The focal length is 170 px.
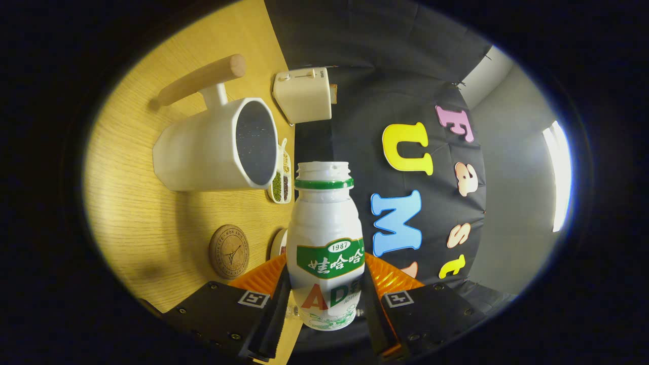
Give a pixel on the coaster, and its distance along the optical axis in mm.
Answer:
(229, 252), 154 mm

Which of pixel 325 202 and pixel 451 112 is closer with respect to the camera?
pixel 325 202

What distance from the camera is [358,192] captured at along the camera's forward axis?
2.268ft

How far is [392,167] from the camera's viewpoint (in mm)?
688

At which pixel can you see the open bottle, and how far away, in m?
(326, 243), 0.088 m

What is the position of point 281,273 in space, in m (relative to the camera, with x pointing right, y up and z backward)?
(-0.033, -0.070, -0.103)

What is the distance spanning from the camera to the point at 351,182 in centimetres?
10.0

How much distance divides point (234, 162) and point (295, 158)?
2.136 feet

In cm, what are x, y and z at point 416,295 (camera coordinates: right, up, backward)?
(4.9, -6.7, -6.3)

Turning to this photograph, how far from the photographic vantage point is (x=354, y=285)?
0.10 m

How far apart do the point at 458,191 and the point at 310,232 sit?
906 millimetres

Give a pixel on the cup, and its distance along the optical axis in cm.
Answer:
(218, 147), 6.6 cm

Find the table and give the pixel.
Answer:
(132, 223)

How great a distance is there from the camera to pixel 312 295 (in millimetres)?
93

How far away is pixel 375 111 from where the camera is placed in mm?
690

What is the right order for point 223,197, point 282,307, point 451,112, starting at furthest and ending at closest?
point 451,112, point 223,197, point 282,307

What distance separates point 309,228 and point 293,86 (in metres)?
0.40

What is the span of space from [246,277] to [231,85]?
0.26 metres

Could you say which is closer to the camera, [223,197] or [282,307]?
[282,307]

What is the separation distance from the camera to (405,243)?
2.228 feet

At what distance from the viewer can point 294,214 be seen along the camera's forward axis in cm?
10.0
